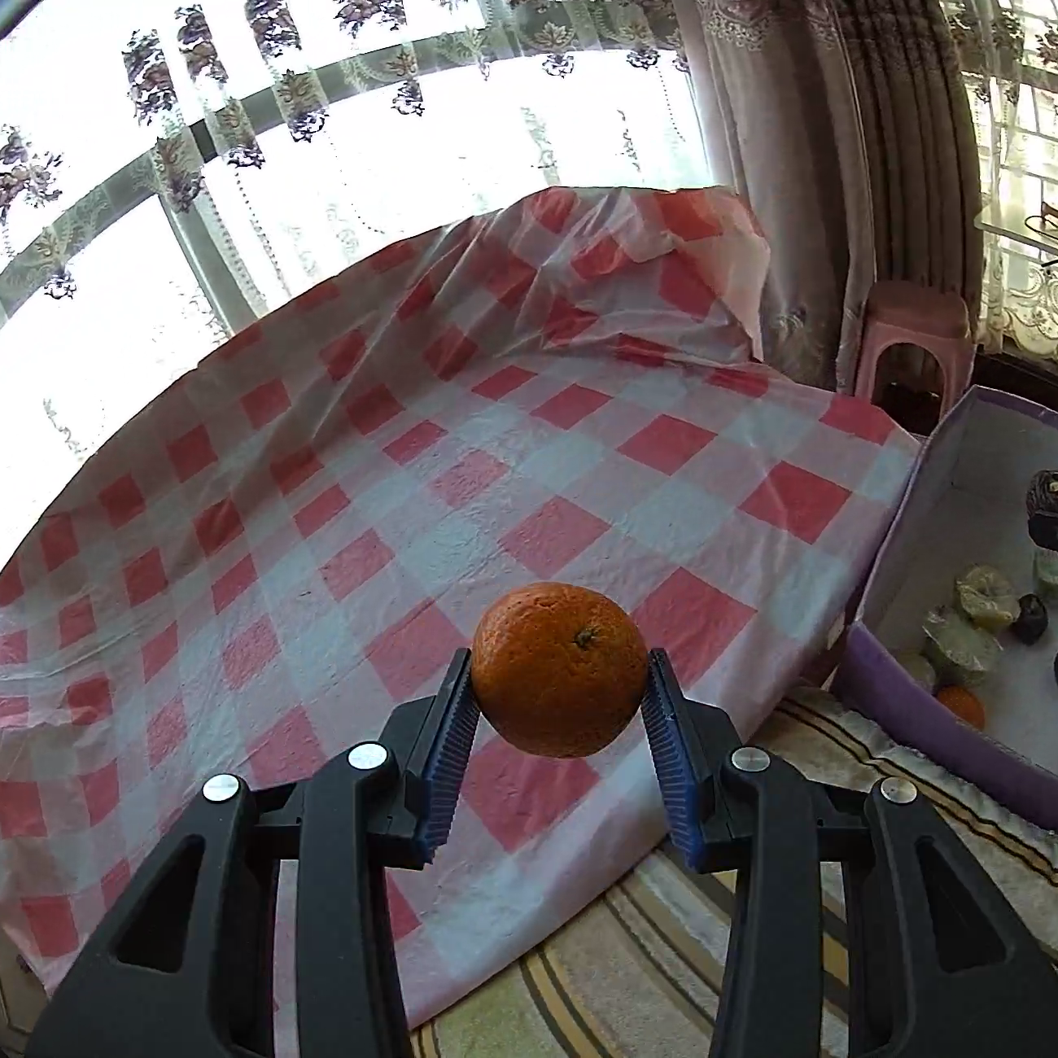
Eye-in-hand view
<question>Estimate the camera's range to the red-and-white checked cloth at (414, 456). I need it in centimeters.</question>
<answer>45.2</answer>
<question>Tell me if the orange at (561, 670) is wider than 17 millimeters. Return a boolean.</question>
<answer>true</answer>
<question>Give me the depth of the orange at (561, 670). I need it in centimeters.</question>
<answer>10.0</answer>
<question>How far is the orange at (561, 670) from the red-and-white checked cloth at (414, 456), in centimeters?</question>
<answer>39.3</answer>
